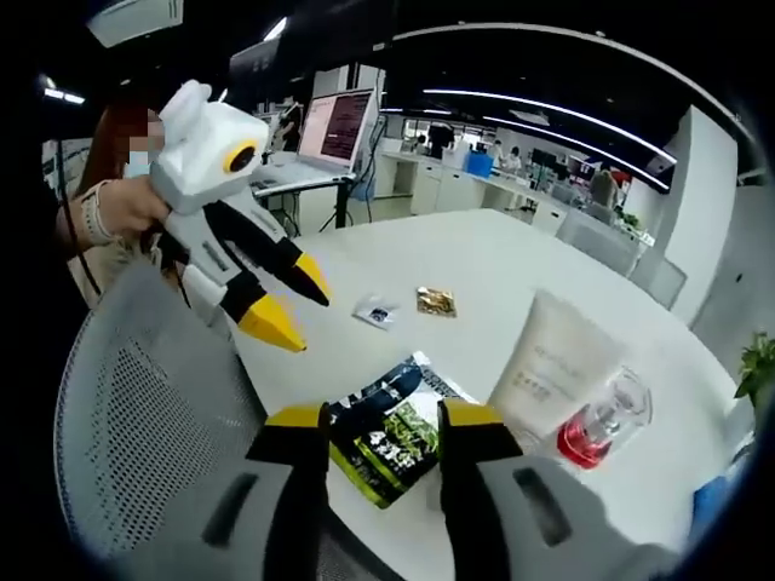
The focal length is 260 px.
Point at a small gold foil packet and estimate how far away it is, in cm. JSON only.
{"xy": [434, 301], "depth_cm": 41.0}
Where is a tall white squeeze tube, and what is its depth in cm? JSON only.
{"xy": [563, 360], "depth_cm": 9.5}
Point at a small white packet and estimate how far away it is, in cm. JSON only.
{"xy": [372, 309], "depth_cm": 37.5}
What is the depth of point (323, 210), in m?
2.064
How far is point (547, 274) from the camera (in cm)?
57.0
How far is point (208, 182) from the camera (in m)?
0.120
